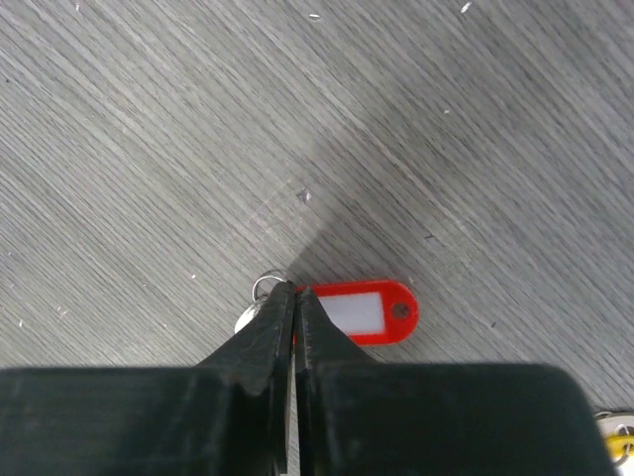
measured depth of the red-tagged key at (363,310)	14.6 centimetres
measured depth of the yellow-tagged key at (632,448)	14.7 centimetres
measured depth of the table at (85,149)	14.9 centimetres
measured depth of the surface at (338,64)	13.0 centimetres
measured depth of the surface at (137,173)	14.9 centimetres
measured depth of the surface at (604,56)	12.0 centimetres
further back: the surface at (445,384) or the surface at (334,286)	the surface at (334,286)
estimated depth of the surface at (220,291)	15.8 centimetres
